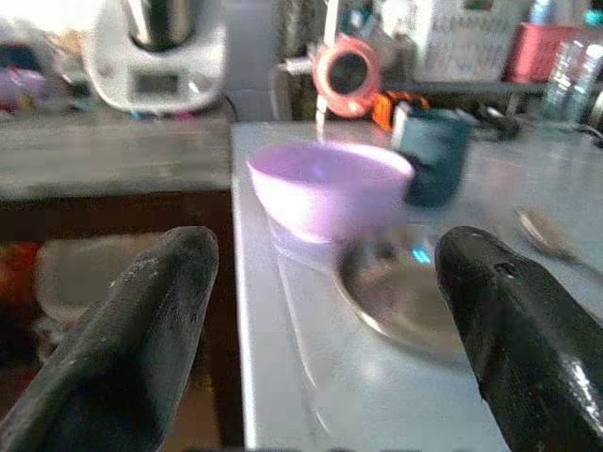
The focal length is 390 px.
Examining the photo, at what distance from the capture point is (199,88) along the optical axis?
32.01 inches

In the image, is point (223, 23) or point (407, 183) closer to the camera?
point (407, 183)

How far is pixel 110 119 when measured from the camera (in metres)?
0.790

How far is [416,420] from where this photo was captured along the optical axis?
18.1cm

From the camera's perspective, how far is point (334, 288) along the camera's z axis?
0.277 m

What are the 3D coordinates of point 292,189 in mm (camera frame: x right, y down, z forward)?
(-9, -26, 290)

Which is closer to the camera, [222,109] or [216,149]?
[216,149]

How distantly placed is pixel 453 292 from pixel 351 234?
0.732 feet

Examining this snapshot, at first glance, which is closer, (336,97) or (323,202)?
(323,202)

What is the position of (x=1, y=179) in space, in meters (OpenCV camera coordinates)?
(-0.380, -0.056, 0.478)

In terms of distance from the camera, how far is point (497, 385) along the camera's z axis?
0.072m

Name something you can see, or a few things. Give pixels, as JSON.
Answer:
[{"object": "bowl", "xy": [324, 189]}]

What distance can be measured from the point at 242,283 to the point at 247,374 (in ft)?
0.284

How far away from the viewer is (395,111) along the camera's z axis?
751 millimetres

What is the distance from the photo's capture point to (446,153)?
36.9 centimetres

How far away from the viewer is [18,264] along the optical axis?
1018mm

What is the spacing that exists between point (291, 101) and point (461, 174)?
756mm

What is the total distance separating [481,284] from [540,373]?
2.0 centimetres
